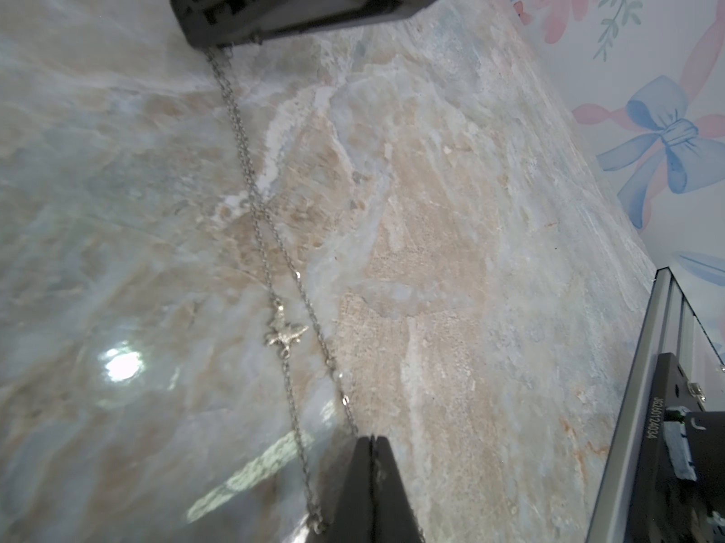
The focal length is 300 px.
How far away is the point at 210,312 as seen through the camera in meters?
0.09

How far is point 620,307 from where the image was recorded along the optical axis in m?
0.27

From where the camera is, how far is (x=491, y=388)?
14.2cm

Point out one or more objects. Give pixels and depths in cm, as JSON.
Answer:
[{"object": "metal rail", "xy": [637, 376], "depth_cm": 23.6}, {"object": "black block", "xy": [651, 423], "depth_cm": 21.2}]

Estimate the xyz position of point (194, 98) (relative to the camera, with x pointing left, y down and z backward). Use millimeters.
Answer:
(59, -57, -111)

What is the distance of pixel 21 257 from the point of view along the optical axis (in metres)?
0.07

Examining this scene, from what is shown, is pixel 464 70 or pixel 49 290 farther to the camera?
pixel 464 70

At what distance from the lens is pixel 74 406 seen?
70 mm

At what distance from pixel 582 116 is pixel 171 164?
21.05 inches

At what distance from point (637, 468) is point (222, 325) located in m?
0.26

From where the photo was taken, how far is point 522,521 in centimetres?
12.6

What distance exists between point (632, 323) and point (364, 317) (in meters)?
0.29

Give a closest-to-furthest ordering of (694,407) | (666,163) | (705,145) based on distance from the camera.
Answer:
(694,407)
(705,145)
(666,163)

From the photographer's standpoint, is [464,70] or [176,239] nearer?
[176,239]

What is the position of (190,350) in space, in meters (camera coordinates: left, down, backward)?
(0.047, 0.020, -0.085)

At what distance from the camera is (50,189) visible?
81 millimetres

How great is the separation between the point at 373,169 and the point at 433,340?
8.1 centimetres

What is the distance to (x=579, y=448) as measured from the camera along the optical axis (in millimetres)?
164
